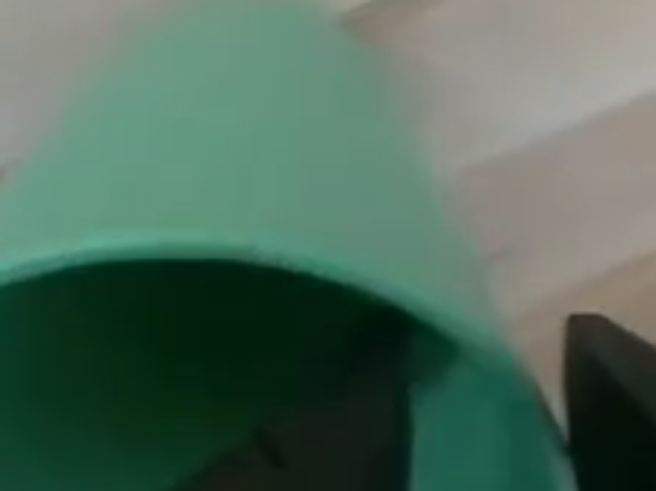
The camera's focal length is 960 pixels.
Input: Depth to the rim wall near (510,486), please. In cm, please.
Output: 13.0 centimetres.
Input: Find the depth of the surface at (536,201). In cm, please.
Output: 23.5 centimetres.
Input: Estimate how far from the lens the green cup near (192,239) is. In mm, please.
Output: 92 millimetres.
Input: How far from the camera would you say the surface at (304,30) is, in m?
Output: 0.191 metres.
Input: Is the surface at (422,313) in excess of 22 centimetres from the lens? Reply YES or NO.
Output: NO.
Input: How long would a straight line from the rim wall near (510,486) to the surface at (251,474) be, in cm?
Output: 7.0 centimetres.
